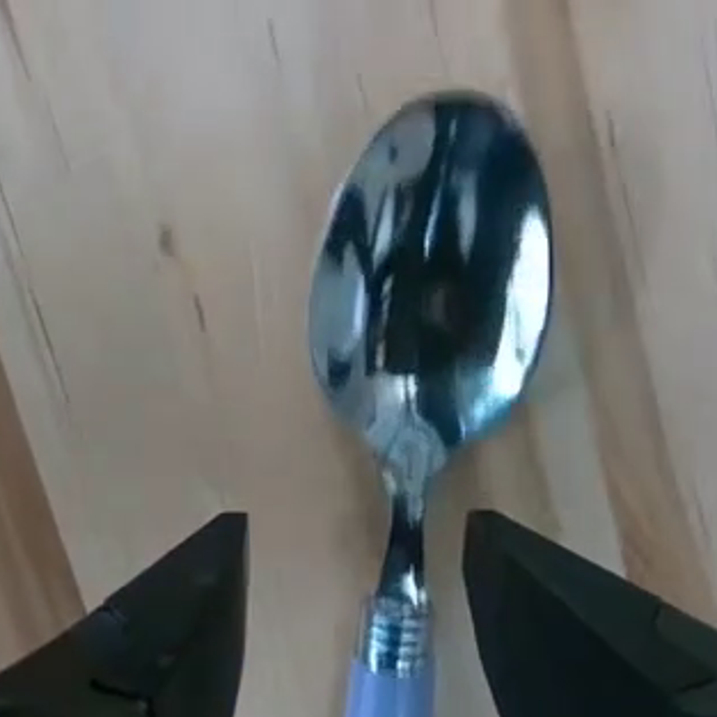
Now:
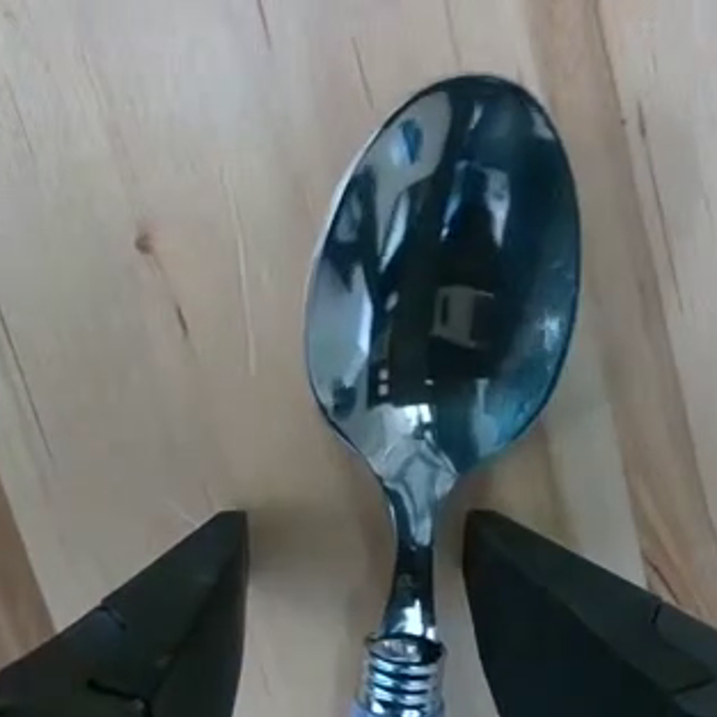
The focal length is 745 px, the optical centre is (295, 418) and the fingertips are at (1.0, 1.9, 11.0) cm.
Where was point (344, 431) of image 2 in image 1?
[344, 411]
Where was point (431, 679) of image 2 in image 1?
[422, 632]
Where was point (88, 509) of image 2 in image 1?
[114, 489]
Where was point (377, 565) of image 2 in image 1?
[373, 532]
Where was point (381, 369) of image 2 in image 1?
[376, 353]
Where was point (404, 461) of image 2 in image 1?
[397, 438]
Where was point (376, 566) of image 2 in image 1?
[372, 533]
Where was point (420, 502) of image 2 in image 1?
[412, 476]
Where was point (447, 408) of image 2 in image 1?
[436, 391]
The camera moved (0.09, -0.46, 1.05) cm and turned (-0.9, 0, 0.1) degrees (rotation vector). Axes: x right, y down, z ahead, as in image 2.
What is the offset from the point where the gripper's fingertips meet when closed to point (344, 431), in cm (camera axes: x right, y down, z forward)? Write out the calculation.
Same point in image 1: (344, 411)
Lens distortion: small
Without the rotation = (344, 411) rotated by (0.9, 0, -0.1) degrees = (344, 399)
Disparity in y = 399 - 431 = -32 px
Pixels from centre = 399 - 418 = -19 px
Depth = (focal length · move down - pixels from centre · move ahead) / disparity = (745 · (-0.46) - (-19) · 1.05) / (-32) = (-342.7 - (-19.95)) / (-32) = -322.75 / (-32) = 10.1 cm
Right of the camera = (x - centre x) · depth / focal length = (344 - 295) · 10.1 / 745 = 0.7 cm
Down from the camera = (y - centre y) · depth / focal length = (431 - 418) · 10.1 / 745 = 0.2 cm
Offset = (right, down, depth) - fingertips = (0.7, 0.2, 10.1) - (1.0, 1.9, 11.0) = (-0.3, -1.7, -0.9) cm
Is that point where the fingertips would close? no
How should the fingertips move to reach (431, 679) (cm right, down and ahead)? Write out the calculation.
Same point in image 1: (422, 632)
Lens distortion: small
Without the rotation = (422, 632) rotated by (0.9, 0, -0.1) degrees = (422, 619)
Disparity in y = 619 - 679 = -60 px
Pixels from centre = 619 - 418 = 201 px
Depth = (focal length · move down - pixels from centre · move ahead) / disparity = (745 · (-0.46) - 201 · 1.05) / (-60) = (-342.7 - 211.05) / (-60) = -553.75 / (-60) = 9.2 cm
Right of the camera = (x - centre x) · depth / focal length = (431 - 295) · 9.2 / 745 = 1.7 cm
Down from the camera = (y - centre y) · depth / focal length = (679 - 418) · 9.2 / 745 = 3.2 cm
Offset = (right, down, depth) - fingertips = (1.7, 3.2, 9.2) - (1.0, 1.9, 11.0) = (0.7, 1.3, -1.8) cm
Is that point where the fingertips would close? yes
